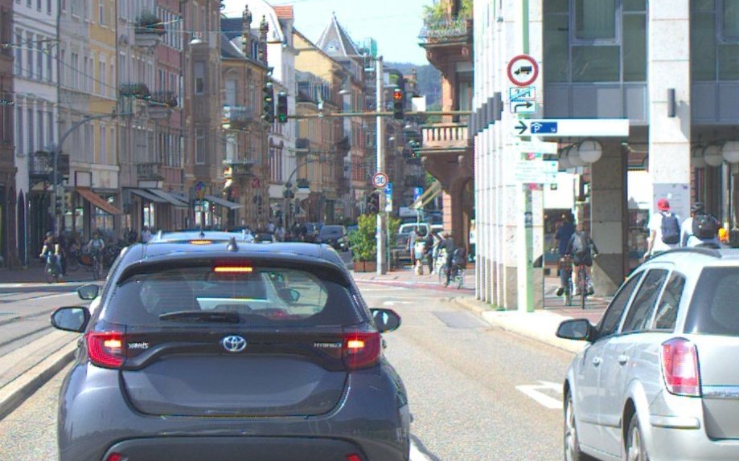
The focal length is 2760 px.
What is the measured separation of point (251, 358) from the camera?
43.3 ft

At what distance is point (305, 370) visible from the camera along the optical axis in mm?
13272

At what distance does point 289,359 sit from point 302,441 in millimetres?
407

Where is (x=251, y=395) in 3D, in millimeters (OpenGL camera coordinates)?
(-567, -790, -13215)

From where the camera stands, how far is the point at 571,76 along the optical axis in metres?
54.3

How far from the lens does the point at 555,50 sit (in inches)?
2122

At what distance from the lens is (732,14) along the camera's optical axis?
54477 millimetres

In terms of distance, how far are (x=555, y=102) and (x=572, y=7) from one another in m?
4.57

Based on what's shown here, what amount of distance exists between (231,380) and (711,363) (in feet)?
7.71

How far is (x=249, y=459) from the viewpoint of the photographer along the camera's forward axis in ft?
43.4

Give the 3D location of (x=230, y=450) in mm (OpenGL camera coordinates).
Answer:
(-666, -1047, -13154)

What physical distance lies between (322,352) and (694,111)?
4129 cm

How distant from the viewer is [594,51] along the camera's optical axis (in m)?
54.2

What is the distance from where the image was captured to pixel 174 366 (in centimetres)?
1320

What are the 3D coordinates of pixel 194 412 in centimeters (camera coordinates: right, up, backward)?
(-84, -87, -1319)

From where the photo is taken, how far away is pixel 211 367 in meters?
13.2
